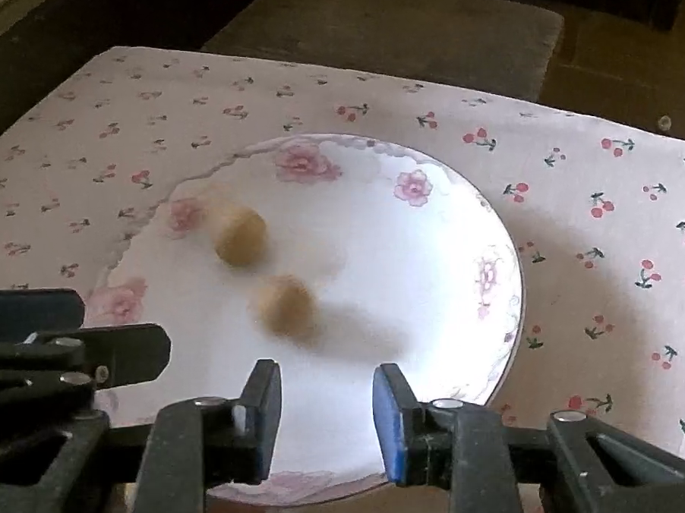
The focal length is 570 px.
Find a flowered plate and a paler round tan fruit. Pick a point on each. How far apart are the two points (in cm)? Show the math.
Flowered plate: at (405, 259), depth ≈ 26.3 cm
Paler round tan fruit: at (282, 304), depth ≈ 24.5 cm
Difference in the image plane ≈ 5.9 cm
Depth difference = 26.3 - 24.5 = 1.8 cm
Straight-line distance = sqrt(difference in the image plane^2 + depth difference^2) = sqrt(5.9^2 + 1.8^2) = 6.2 cm
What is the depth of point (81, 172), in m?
0.354
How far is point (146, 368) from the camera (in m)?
0.175
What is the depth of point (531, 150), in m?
0.303
